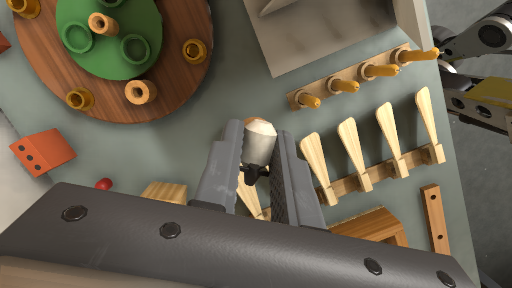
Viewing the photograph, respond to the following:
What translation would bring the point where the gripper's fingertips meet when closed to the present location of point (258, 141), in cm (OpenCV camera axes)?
(0.1, 0.2, -1.9)

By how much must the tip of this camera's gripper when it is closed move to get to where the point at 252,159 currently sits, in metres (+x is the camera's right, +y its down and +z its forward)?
(-0.002, 0.012, -0.017)

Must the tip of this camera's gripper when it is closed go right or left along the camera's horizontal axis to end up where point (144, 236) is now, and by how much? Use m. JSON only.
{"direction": "left", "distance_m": 0.025}

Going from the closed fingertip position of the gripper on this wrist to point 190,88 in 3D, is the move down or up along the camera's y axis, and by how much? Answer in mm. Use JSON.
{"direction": "up", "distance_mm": 74}

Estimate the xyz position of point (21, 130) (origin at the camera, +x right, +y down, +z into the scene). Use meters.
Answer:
(-0.347, -0.020, 0.369)

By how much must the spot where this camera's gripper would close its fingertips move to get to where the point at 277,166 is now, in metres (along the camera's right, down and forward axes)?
(0.010, 0.014, -0.032)

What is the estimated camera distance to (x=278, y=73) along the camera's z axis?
36.3 cm

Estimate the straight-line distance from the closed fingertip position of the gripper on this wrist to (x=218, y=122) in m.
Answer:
0.24

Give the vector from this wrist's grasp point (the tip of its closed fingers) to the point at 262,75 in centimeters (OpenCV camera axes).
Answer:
(0.9, -9.7, 21.3)

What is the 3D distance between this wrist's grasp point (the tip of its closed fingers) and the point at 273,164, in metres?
0.03

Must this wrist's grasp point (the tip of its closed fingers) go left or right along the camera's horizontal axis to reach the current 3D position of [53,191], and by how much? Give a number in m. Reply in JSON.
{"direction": "left", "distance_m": 0.048}

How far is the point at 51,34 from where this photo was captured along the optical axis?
319 mm

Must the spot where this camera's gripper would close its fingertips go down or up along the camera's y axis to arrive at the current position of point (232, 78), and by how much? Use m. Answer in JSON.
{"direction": "up", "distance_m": 0.093}

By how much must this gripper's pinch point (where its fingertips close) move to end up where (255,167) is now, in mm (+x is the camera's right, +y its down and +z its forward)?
(-1, 16, -19)

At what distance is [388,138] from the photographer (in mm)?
365

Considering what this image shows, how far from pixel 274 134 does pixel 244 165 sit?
0.96 inches

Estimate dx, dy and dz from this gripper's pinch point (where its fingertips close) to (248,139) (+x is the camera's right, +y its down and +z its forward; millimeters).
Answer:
(-5, 1, -18)

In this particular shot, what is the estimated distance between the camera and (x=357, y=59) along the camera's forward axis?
366 mm

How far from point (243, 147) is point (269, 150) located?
0.01m

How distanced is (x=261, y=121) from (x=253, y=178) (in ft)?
0.10
